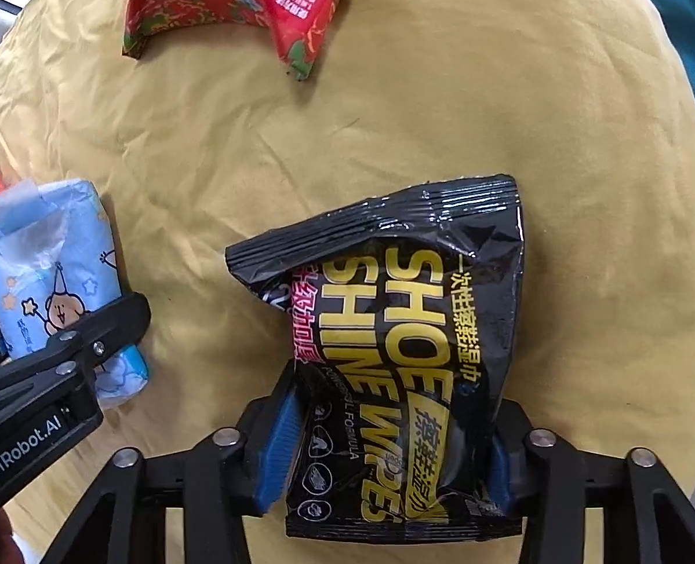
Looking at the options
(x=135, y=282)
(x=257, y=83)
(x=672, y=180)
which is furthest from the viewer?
(x=135, y=282)

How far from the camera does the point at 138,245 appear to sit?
13.2cm

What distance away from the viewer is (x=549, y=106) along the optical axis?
3.17 inches

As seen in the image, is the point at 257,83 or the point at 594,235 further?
the point at 257,83

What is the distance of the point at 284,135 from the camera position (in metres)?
0.11

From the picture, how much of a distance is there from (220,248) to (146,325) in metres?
0.05

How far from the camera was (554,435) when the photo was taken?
6.8 cm

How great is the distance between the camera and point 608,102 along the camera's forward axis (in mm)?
74

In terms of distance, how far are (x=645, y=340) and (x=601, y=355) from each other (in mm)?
18

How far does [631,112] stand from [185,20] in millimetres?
170

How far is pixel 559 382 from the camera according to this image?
0.09 metres

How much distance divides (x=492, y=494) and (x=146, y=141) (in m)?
0.17

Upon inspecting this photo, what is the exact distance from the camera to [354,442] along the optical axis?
0.09m

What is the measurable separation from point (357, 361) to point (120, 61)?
0.586 feet

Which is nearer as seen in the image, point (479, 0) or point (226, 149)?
point (479, 0)

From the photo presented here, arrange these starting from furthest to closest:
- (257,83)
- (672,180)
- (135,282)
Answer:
(135,282), (257,83), (672,180)

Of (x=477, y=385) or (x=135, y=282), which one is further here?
(x=135, y=282)

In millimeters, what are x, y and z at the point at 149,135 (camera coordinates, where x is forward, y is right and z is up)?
(124, -85, 60)

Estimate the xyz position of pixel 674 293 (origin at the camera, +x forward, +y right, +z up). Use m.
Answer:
(0.077, 0.103, -0.005)

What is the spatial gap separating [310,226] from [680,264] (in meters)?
0.12

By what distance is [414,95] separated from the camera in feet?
0.31

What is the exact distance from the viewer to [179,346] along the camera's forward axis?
5.10 inches

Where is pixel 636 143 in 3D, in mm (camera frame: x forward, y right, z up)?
(73, 85, 42)
